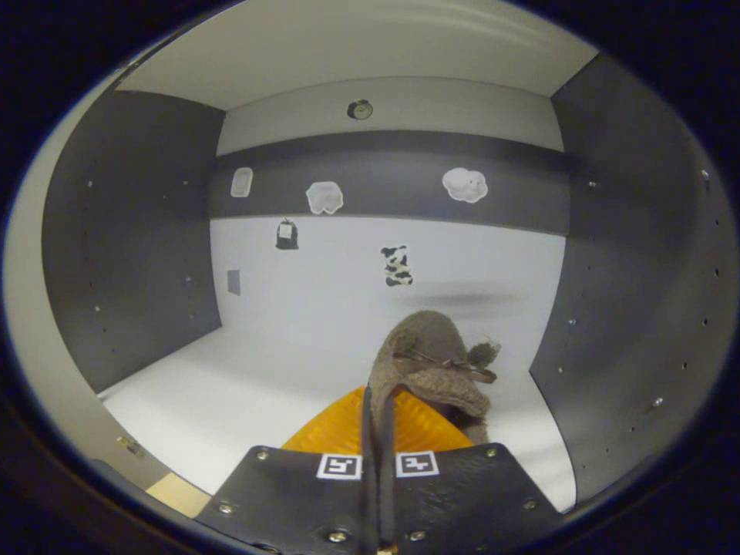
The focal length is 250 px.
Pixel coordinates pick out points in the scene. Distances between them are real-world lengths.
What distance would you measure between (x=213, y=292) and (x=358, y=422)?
38.8cm

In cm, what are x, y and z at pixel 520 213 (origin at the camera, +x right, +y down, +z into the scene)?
(17.7, -8.7, 24.3)

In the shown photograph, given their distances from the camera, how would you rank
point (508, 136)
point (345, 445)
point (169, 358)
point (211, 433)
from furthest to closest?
point (169, 358) → point (508, 136) → point (211, 433) → point (345, 445)

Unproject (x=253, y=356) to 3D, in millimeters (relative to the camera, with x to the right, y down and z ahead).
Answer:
(-173, 131, 320)

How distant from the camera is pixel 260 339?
373 mm

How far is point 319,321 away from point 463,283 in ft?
0.660

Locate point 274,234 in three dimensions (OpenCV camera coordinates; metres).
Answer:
(-0.130, -0.066, 0.314)

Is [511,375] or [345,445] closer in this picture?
[345,445]

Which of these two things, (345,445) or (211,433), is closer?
(345,445)

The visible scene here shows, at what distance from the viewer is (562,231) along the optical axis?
229 millimetres

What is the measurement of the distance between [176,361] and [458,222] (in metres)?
0.445

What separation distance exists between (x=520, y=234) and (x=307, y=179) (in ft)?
0.893

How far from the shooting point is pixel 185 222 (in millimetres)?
294

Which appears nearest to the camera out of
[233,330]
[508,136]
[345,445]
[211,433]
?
[345,445]

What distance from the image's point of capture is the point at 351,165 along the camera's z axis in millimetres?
269

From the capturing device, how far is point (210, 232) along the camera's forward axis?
348mm

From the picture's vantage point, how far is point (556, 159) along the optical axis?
207 millimetres

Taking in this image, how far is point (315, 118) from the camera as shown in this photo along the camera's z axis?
0.256 metres

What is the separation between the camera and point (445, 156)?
244 millimetres

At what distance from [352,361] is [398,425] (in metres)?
0.245

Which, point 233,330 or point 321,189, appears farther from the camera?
point 233,330

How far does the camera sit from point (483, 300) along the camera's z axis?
28.2cm

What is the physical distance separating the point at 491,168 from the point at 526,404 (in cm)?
31.1
